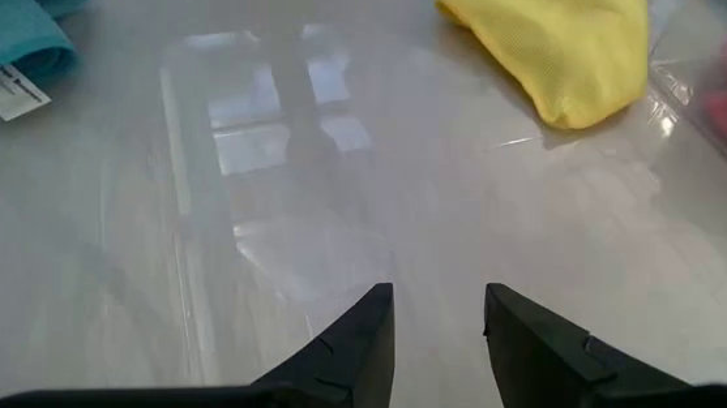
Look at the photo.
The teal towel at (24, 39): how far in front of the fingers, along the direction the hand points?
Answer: 0.114 m.
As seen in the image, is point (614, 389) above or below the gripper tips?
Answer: Below.
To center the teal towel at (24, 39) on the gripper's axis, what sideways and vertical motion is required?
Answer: Left 0.184 m, up 0.069 m.
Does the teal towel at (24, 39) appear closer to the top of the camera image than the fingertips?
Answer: Yes.
